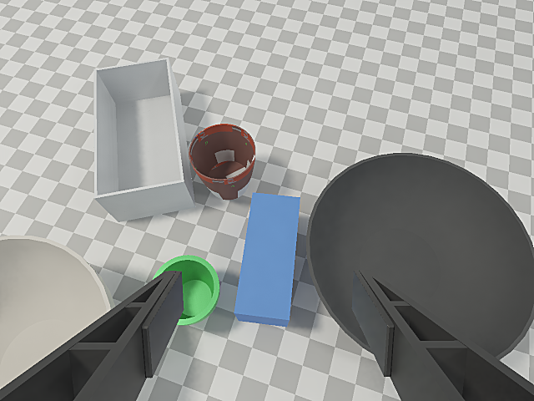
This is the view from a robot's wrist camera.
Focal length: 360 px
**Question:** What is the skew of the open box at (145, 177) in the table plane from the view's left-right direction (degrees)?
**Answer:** 78

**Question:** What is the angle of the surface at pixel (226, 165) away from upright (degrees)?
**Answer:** 89

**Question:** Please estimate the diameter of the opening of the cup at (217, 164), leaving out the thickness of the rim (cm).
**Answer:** 6.2

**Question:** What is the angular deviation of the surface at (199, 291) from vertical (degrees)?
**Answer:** 90

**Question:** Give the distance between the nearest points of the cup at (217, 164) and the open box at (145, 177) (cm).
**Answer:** 0.9

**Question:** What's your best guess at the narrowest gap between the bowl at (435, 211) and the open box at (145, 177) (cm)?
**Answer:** 12.1

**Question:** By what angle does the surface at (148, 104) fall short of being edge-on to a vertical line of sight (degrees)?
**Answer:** 90

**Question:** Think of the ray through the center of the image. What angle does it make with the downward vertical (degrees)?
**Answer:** 26

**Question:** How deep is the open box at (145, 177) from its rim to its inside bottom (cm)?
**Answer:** 5.5

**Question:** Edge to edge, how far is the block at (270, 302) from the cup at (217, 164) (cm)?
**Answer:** 1.6

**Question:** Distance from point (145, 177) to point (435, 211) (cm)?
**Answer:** 31.3

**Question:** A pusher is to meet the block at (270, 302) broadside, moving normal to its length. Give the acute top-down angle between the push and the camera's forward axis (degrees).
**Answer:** 83

